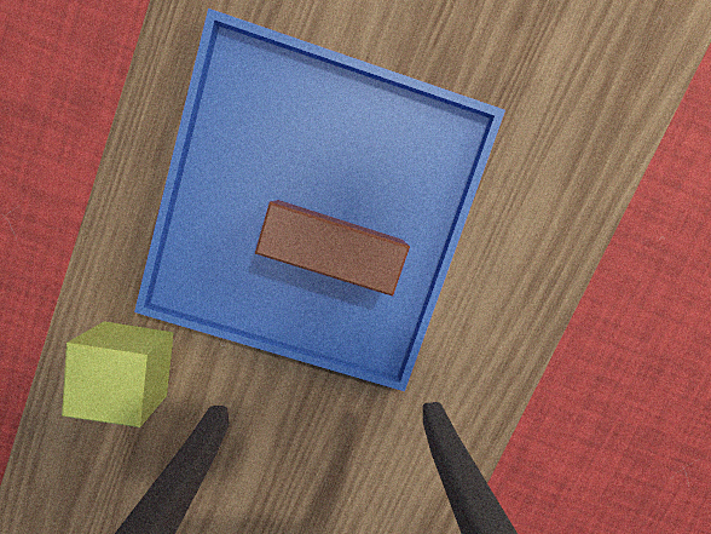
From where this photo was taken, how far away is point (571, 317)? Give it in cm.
27.7 centimetres
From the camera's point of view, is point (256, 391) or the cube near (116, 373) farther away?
point (256, 391)
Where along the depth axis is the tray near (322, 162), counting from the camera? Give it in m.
0.254 metres
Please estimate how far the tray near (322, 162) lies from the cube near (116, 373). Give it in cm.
15.1 centimetres
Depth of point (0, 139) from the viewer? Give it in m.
0.252 metres
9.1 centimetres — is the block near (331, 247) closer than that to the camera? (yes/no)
no
